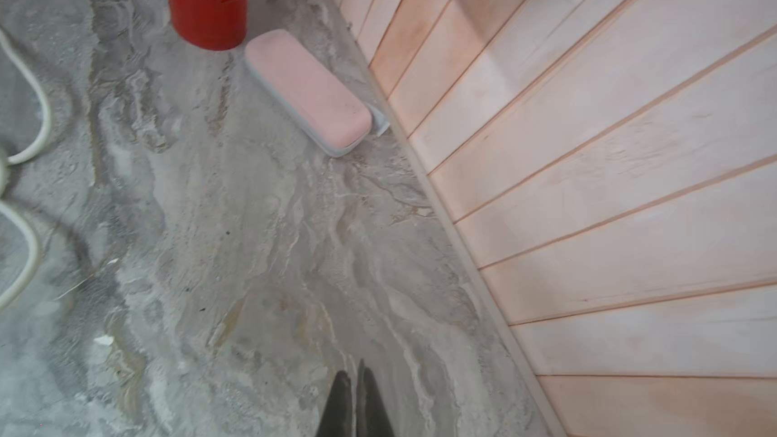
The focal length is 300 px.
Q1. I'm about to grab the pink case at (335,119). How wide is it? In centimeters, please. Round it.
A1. Close to 7 cm.

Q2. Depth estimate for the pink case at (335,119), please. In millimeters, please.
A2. Approximately 366 mm.

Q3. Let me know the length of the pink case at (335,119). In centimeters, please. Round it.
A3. About 17 cm, I think.

